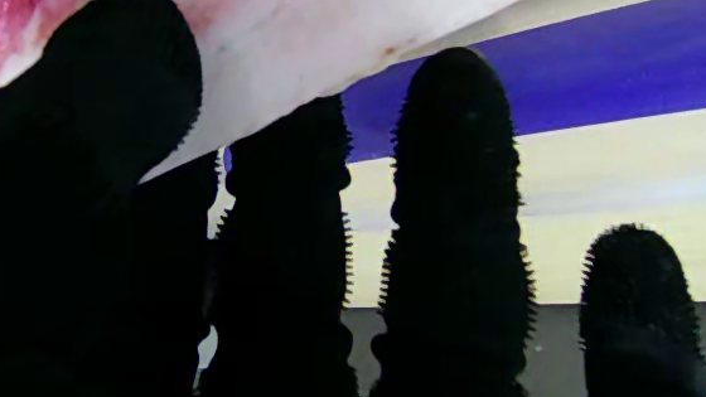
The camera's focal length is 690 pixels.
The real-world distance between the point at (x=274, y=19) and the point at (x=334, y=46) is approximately 0.4 inches.
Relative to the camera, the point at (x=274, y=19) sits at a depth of 4.1 inches.
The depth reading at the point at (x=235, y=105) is 4.3 inches.
